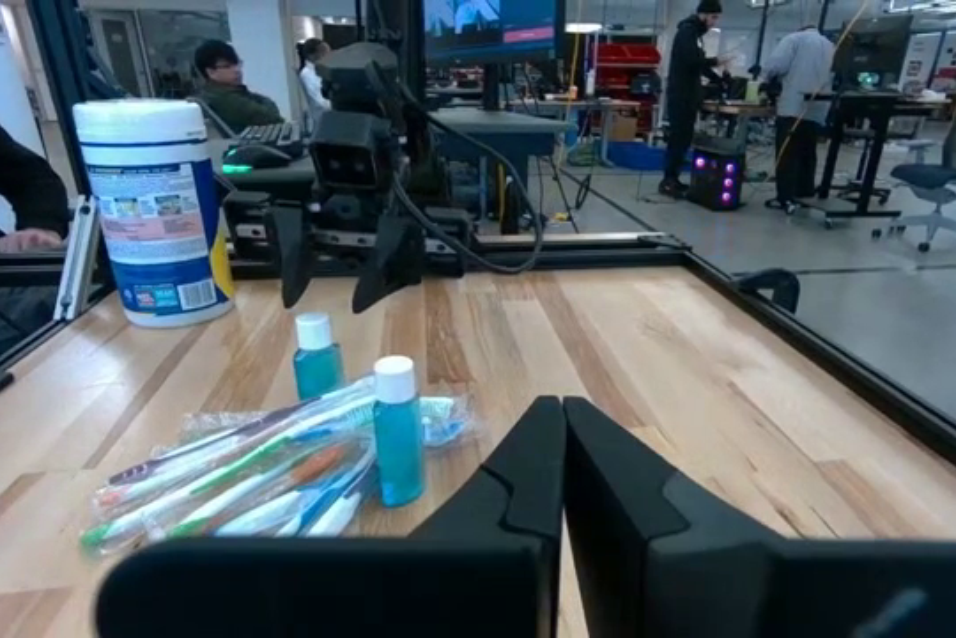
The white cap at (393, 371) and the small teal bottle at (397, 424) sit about 3 cm from each other.
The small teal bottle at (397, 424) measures 3 cm across.
